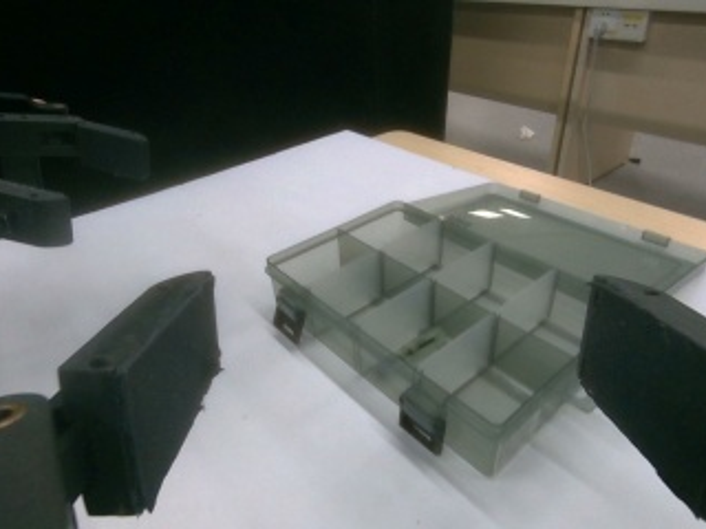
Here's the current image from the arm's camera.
- Estimate the true distance between point [45, 131] and point [404, 448].
- 25.5 cm
- Between point [45, 131] and point [696, 327], which is at greater depth?
- point [45, 131]
- Which is closest to the camera between point [393, 254] and point [404, 448]?
- point [404, 448]
- Say which is nearer to the lens: point [528, 342] or point [292, 241].
- point [528, 342]
